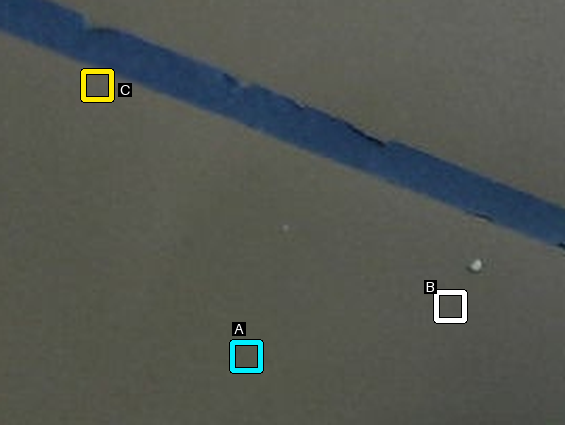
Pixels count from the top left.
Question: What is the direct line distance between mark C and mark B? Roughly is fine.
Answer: 9 centimetres

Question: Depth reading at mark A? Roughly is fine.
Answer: 22 centimetres

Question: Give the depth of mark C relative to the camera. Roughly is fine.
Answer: 22 centimetres

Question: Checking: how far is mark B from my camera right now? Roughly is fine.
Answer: 23 centimetres

